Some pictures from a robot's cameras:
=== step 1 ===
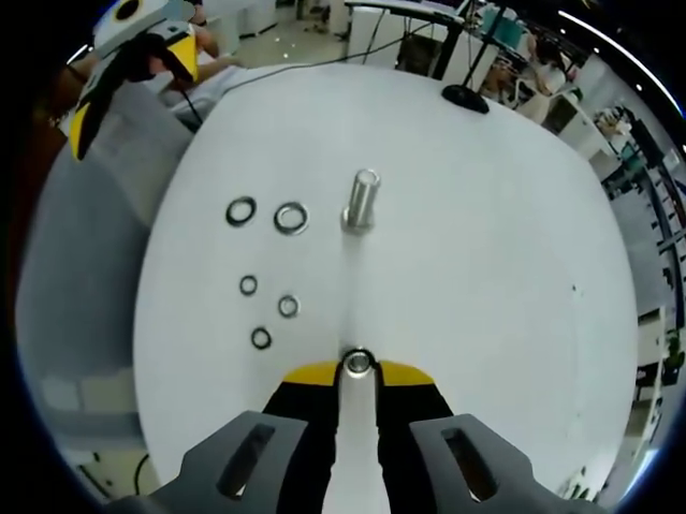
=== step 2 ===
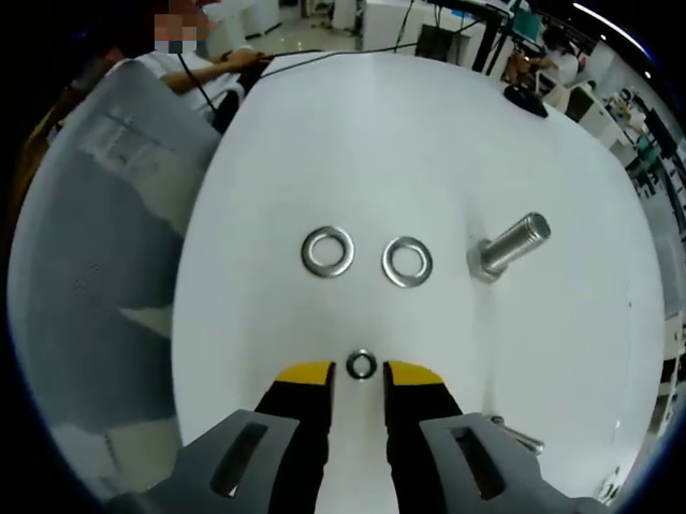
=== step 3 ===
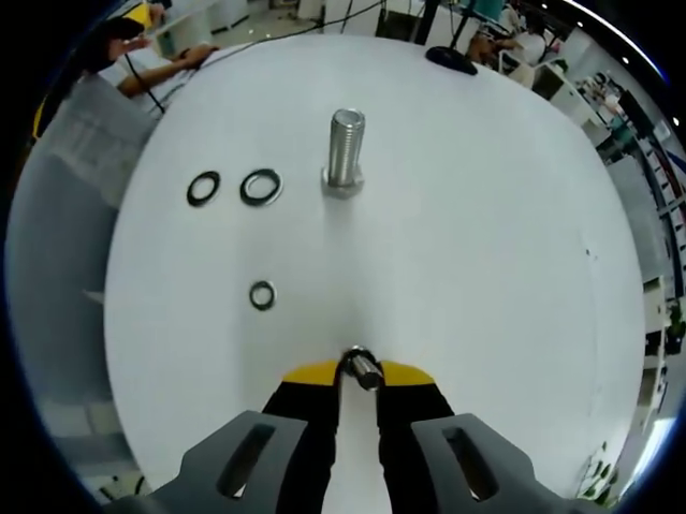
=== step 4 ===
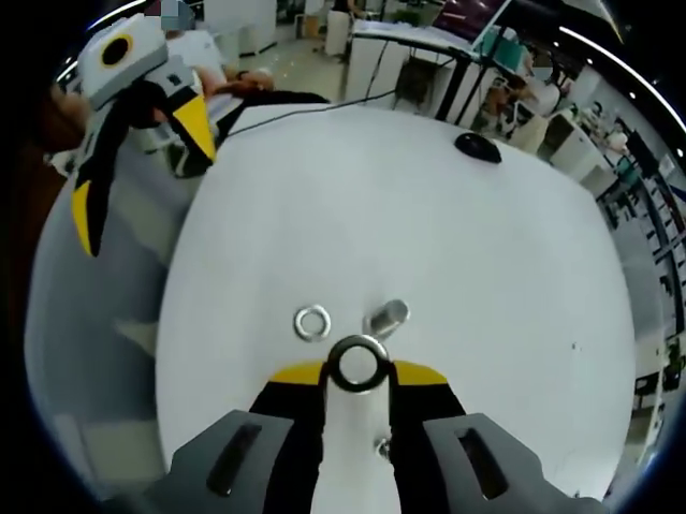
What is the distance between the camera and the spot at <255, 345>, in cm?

~19.3cm

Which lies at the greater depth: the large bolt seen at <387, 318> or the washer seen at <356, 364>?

The washer

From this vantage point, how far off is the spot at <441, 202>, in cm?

~28.6cm

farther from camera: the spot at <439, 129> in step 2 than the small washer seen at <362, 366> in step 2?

Yes

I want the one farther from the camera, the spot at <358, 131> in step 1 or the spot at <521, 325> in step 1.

The spot at <358, 131> in step 1

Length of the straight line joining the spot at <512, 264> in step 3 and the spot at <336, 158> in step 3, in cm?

~17.1cm

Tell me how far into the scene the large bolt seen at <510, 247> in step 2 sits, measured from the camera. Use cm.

~10.7cm

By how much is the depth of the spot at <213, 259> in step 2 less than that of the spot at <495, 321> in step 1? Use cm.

3.5cm

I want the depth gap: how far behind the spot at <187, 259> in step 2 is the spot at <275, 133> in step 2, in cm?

~4.3cm

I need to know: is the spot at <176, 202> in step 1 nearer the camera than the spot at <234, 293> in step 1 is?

No

